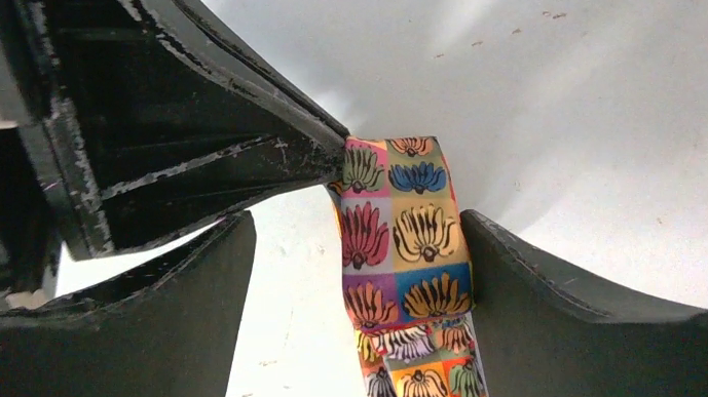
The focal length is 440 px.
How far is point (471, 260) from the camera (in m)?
0.130
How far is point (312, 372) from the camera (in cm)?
19.1
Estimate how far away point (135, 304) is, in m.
0.076
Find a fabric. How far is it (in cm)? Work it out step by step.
Position in the image: (407, 271)
Edge pixels: (342, 284), (470, 267)
Span in pixels = √((470 - 342)² + (284 - 267)²) = 129 px
Actual span ≈ 3.8 cm
Depth = focal length × actual span / span in pixels = 440 × 3.8 / 129 = 13.0 cm
